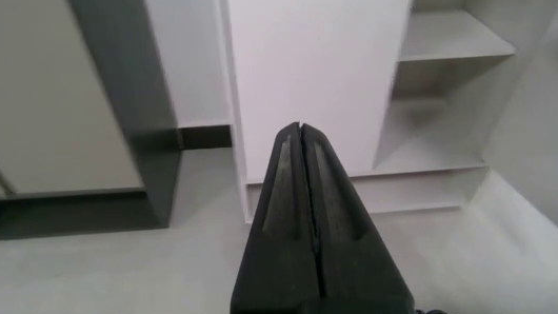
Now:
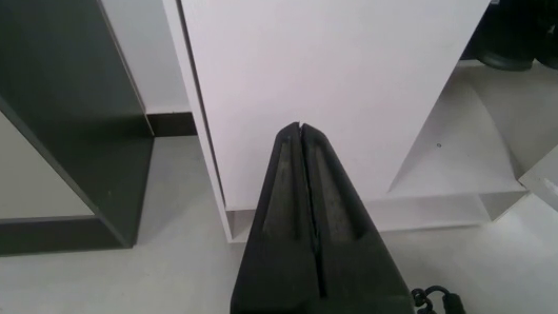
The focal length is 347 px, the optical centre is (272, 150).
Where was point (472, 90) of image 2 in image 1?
[438, 97]
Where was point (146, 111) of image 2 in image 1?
[178, 125]
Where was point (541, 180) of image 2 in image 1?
[493, 151]
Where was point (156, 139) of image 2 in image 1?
[183, 152]
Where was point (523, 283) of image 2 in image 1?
[500, 250]
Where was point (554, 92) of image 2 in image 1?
[490, 82]
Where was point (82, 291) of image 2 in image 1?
[125, 264]
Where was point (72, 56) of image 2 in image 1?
[135, 67]
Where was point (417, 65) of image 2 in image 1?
[373, 48]
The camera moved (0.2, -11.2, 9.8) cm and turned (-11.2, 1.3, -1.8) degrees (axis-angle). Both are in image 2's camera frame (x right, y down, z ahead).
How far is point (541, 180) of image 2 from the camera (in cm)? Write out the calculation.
Same point in image 1: (493, 151)
Lens distortion: small
Corrected for the turn = (493, 151) rotated by (11.2, -1.3, 1.8) degrees = (487, 90)
Shift in y = 90 - 180 = -90 px
Pixels from centre = 90 - 150 = -60 px
Depth = (focal length * move down - pixels from centre * move ahead) / shift = (347 * (-11.2) - (-60) * 9.8) / (-90) = (-3886.4 - (-588)) / (-90) = -3298.4 / (-90) = 36.6 cm
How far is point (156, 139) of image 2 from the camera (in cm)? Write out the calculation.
Same point in image 1: (183, 152)
Lens distortion: small
Corrected for the turn = (183, 152) rotated by (11.2, -1.3, 1.8) degrees = (174, 80)
Shift in y = 80 - 139 = -59 px
Pixels from centre = 80 - 150 = -70 px
Depth = (focal length * move down - pixels from centre * move ahead) / shift = (347 * (-11.2) - (-70) * 9.8) / (-59) = (-3886.4 - (-686)) / (-59) = -3200.4 / (-59) = 54.2 cm
